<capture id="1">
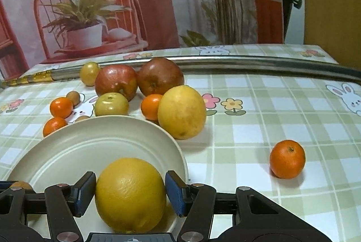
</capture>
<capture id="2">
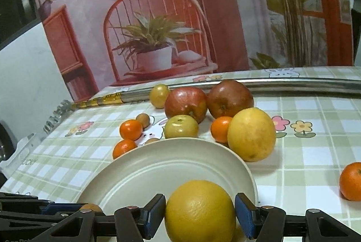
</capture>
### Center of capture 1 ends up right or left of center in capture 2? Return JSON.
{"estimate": "right"}

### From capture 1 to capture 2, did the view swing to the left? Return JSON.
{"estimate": "yes"}

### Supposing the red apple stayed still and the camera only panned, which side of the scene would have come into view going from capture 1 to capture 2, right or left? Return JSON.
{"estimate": "left"}

